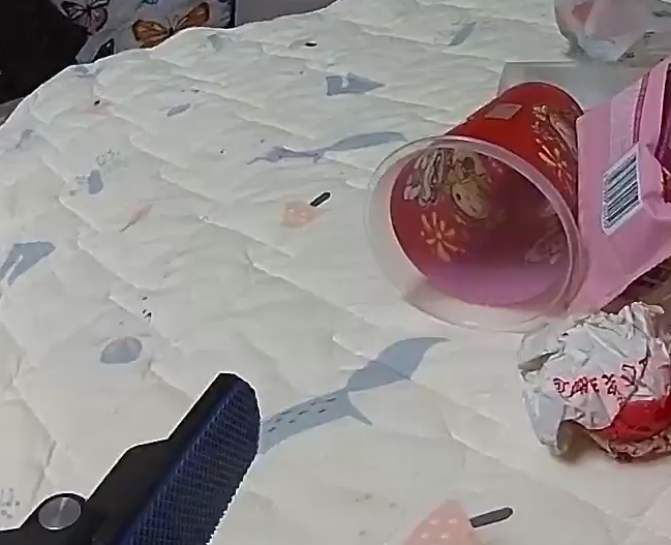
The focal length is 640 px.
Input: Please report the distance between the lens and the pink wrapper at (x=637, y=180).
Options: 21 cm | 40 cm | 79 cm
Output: 21 cm
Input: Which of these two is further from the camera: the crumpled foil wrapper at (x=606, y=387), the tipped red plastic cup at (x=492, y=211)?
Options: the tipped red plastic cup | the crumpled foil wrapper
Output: the tipped red plastic cup
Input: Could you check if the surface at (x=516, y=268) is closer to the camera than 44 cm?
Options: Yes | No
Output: Yes
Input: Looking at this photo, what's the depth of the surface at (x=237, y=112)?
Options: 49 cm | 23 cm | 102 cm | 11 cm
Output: 49 cm
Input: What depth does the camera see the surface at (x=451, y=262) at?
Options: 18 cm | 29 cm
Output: 29 cm
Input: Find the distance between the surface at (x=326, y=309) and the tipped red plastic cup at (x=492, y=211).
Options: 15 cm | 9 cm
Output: 9 cm
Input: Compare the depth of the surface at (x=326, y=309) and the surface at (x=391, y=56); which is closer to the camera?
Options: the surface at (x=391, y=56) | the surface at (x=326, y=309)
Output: the surface at (x=326, y=309)
